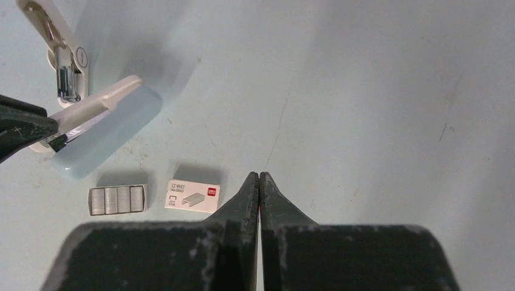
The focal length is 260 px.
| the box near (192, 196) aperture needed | 29 millimetres |
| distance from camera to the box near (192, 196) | 275 millimetres |
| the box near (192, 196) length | 53 millimetres |
